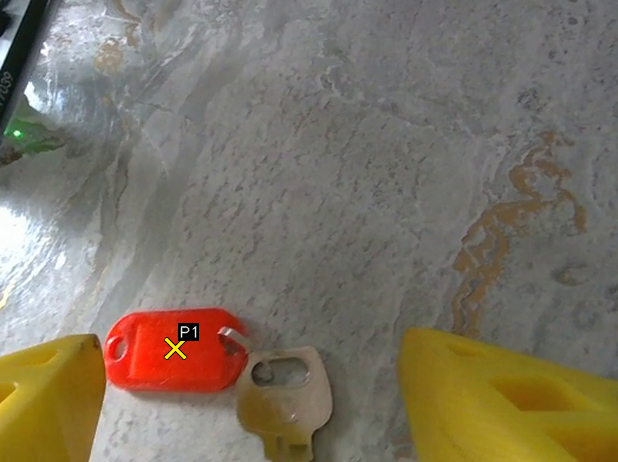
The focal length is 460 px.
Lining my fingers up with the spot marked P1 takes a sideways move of 21 mm left.
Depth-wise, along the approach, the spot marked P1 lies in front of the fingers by 27 mm.
